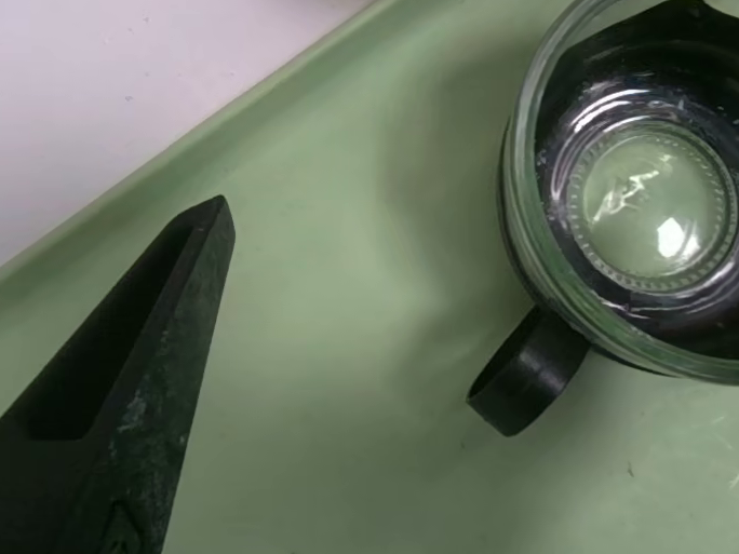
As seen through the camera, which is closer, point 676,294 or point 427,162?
point 676,294

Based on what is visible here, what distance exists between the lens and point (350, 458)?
6.53 inches

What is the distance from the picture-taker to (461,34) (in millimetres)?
170

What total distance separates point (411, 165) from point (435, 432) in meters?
0.064

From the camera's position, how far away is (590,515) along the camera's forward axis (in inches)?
6.25

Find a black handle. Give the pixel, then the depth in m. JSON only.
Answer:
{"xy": [527, 373], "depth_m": 0.131}

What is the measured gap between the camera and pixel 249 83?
17.6 cm

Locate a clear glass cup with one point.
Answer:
(650, 201)

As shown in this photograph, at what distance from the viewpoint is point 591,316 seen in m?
0.116

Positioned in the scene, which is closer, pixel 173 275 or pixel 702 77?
pixel 173 275

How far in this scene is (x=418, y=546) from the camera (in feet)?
0.534

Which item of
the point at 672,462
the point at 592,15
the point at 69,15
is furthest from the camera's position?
the point at 69,15

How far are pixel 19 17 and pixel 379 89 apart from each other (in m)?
0.095

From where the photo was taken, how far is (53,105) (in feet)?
0.594

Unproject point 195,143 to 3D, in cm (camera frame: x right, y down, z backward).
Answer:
(-4.1, -3.2, -16.8)

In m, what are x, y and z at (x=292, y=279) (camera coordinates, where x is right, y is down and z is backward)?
(-0.018, 0.000, -0.170)

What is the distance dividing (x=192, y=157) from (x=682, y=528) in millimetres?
144

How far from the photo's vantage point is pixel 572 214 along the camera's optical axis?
0.146 m

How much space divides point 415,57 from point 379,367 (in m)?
0.077
